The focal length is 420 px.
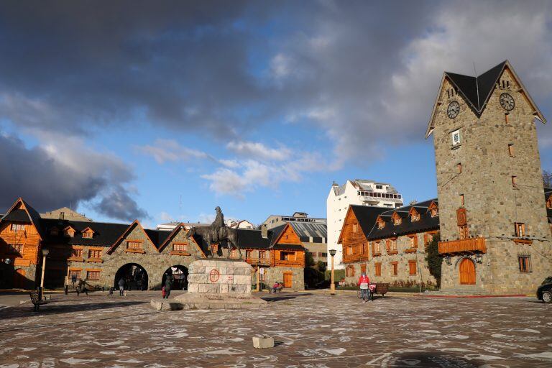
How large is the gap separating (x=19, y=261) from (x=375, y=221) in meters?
47.6

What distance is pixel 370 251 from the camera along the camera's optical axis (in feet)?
188

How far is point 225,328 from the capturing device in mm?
14078

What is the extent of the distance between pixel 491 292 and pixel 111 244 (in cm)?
4629

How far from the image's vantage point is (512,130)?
3975 centimetres

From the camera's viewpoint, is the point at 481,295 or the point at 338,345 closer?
the point at 338,345

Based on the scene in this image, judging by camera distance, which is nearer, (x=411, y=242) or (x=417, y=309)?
(x=417, y=309)

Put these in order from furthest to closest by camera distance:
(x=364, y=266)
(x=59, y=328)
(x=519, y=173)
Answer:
(x=364, y=266) → (x=519, y=173) → (x=59, y=328)

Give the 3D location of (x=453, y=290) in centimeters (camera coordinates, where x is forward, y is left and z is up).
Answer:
(3912, -1643, -983)

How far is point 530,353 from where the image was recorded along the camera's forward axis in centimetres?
927

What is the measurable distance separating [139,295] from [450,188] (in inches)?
1252

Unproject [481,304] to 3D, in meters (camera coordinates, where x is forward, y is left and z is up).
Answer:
(23.55, -11.45, -6.72)

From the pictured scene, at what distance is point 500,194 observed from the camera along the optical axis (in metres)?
37.6

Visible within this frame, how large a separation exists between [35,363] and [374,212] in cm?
5819

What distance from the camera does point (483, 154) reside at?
3828cm

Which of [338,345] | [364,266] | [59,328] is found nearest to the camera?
[338,345]

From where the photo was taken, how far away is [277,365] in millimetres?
8336

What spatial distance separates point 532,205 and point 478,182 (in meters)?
5.72

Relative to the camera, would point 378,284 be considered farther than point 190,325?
Yes

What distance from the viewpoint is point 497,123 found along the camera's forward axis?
129ft

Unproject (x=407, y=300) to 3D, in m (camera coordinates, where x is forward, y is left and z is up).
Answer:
(28.25, -8.78, -7.82)

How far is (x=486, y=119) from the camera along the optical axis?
128ft

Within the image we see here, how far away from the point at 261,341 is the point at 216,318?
7871 millimetres
